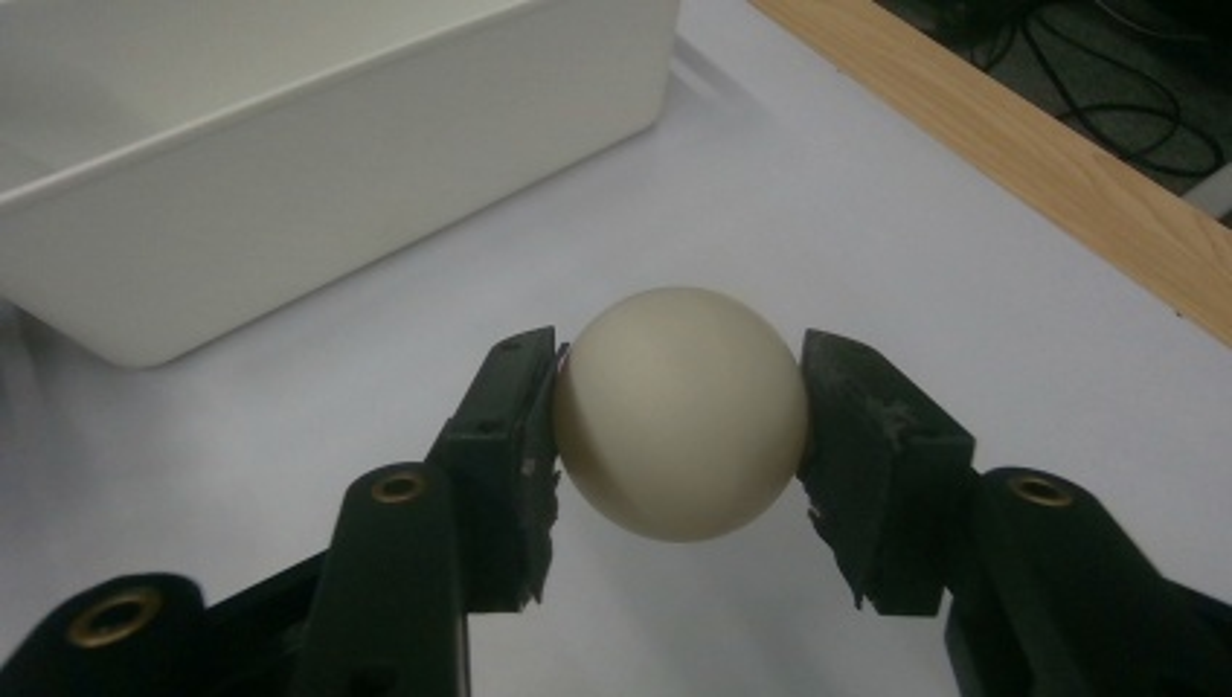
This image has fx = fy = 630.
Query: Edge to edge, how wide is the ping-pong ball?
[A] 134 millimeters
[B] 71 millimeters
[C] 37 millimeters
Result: [C] 37 millimeters
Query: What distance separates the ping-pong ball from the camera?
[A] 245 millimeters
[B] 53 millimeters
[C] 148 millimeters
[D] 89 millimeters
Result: [D] 89 millimeters
